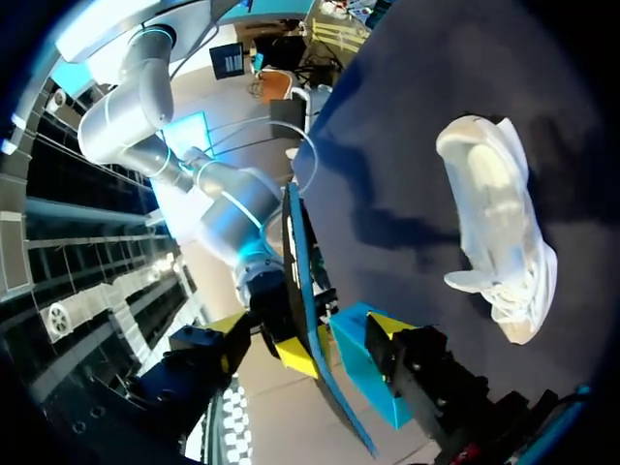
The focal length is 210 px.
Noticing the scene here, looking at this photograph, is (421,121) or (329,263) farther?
(329,263)

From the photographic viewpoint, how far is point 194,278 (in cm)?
209.0

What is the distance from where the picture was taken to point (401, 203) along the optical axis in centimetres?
38.2

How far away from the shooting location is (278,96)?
4.607ft

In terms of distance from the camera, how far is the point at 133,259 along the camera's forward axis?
3.838 metres

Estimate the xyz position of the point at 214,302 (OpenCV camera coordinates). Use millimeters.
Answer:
(-1148, 800, 2233)

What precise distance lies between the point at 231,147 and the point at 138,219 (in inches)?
180.83

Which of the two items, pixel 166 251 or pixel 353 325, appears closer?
pixel 353 325

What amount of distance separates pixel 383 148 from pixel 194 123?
1.707 meters

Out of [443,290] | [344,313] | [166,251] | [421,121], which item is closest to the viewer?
[421,121]

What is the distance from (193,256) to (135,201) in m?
4.566

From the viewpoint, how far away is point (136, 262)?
12.889 ft

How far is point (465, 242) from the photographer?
0.518 ft

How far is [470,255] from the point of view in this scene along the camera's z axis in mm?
155

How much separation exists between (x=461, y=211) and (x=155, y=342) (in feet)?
19.175

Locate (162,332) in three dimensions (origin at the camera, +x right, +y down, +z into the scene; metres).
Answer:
(-3.935, 2.570, 4.033)

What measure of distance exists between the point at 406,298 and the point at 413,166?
31.6 cm

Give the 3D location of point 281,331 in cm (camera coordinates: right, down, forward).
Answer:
(-2.6, 8.9, 17.8)

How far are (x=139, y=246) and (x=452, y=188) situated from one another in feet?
21.025

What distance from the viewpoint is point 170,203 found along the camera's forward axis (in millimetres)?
1541

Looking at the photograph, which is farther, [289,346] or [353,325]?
[353,325]

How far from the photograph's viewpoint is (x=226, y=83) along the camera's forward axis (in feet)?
5.890

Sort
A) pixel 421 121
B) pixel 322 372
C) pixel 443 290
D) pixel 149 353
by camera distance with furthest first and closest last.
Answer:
pixel 149 353
pixel 443 290
pixel 421 121
pixel 322 372
